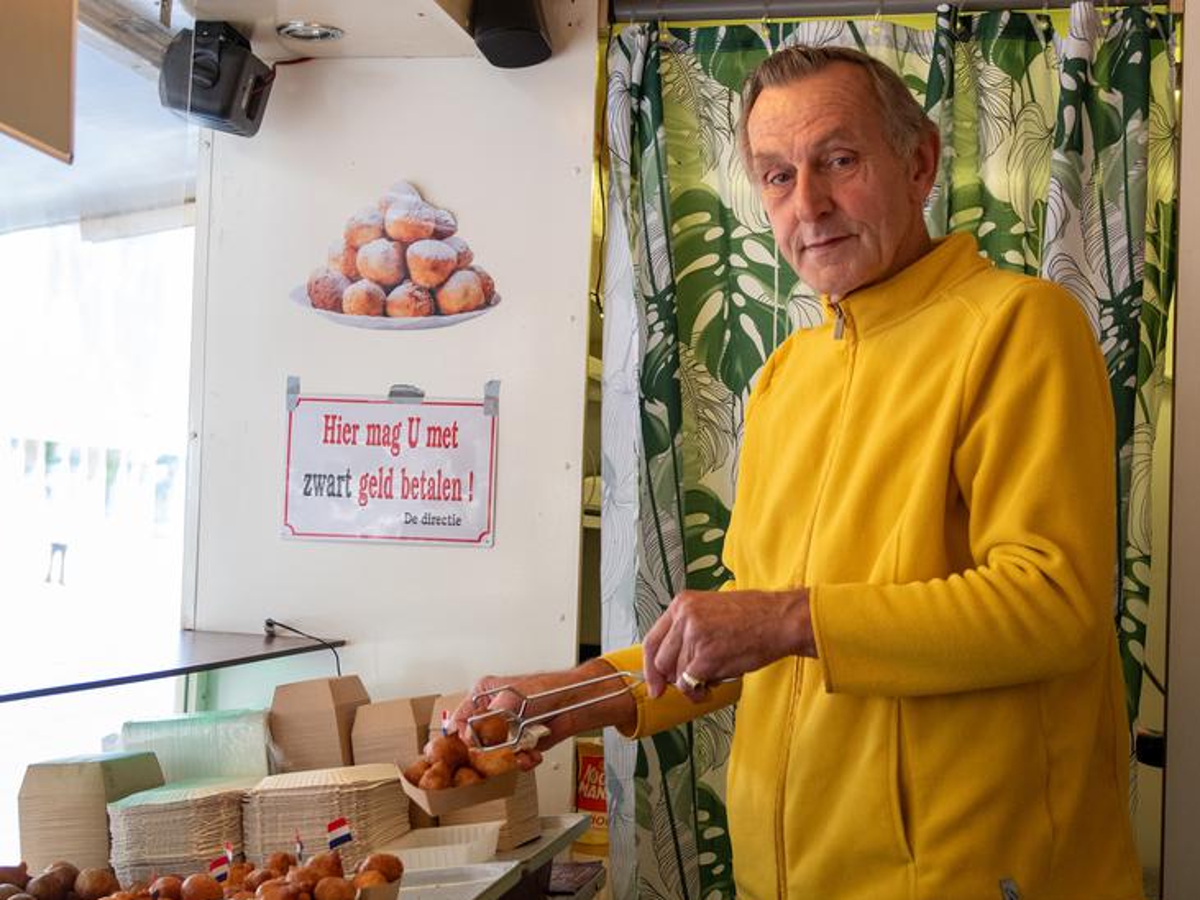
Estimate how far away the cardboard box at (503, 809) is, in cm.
230.7
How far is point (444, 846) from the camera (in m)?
2.189
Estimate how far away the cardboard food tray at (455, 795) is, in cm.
199.5
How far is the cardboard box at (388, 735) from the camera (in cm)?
245.7
